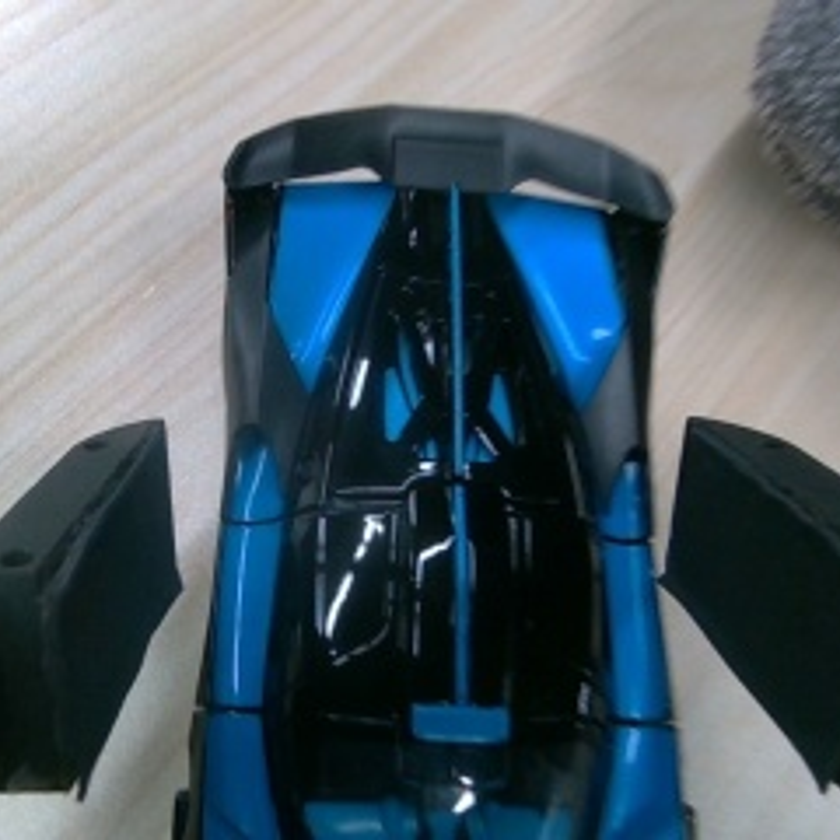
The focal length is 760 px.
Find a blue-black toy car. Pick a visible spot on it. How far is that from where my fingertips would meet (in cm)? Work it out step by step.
Where the fingertips would meet: at (412, 471), depth ~ 11.4 cm
Blue-black toy car: at (435, 705), depth ~ 9.2 cm
Ahead = object depth - fingertip depth = 9.2 - 11.4 = -2.2 cm
Right of the fingertips ~ 0.1 cm
Down from the fingertips ~ 2.7 cm
Total distance = sqrt(ahead**2 + right**2 + down**2) = sqrt((-2.2)**2 + 0.1**2 + 2.7**2) = 3.5 cm
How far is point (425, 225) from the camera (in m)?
0.11
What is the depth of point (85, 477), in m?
0.08
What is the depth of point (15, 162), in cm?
14.8
